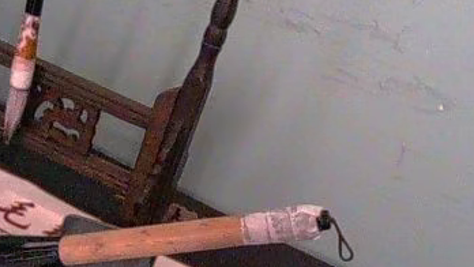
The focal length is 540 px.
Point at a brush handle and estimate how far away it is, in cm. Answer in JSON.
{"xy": [294, 224], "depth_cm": 21.8}
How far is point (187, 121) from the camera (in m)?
0.308
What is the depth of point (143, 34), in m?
0.427
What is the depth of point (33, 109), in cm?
33.2
